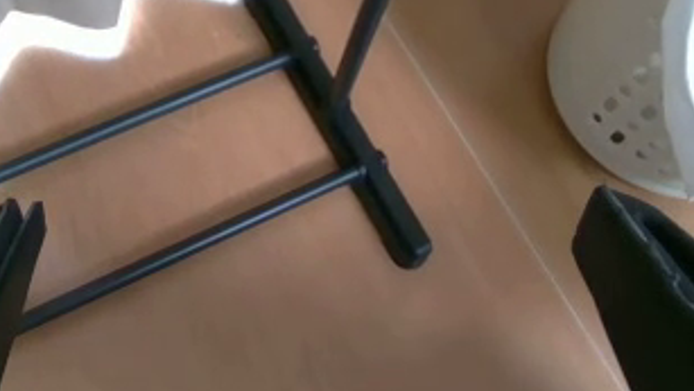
What is the true 3D distance from the spot at (x=304, y=120) to the spot at (x=480, y=170), in mm? -> Straight line: 217 millimetres.
Based on this photo, what's the distance between the spot at (x=417, y=242) and the spot at (x=270, y=365), in mm? -> roughly 207 millimetres
Given 550 millimetres, is the spot at (x=480, y=170) nearer the camera than that? -> no
